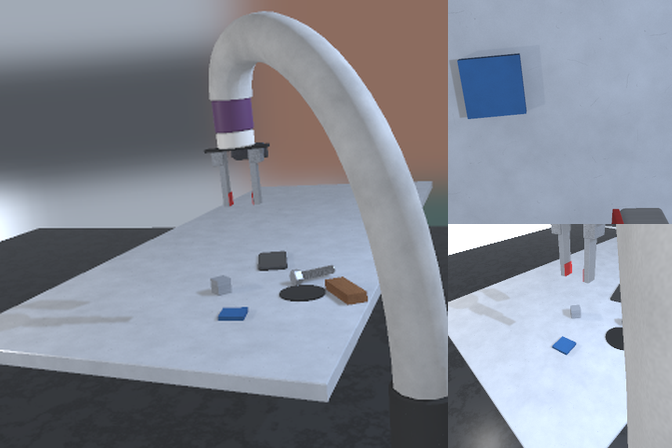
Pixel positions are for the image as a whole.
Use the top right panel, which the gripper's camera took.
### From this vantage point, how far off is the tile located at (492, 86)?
approximately 29.5 centimeters

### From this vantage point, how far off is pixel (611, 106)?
approximately 31.5 centimeters

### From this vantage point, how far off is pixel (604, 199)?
approximately 34.4 centimeters

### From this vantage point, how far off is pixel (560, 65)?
approximately 30.1 centimeters

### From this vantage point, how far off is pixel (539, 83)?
approximately 30.5 centimeters

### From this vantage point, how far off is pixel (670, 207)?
approximately 35.1 centimeters

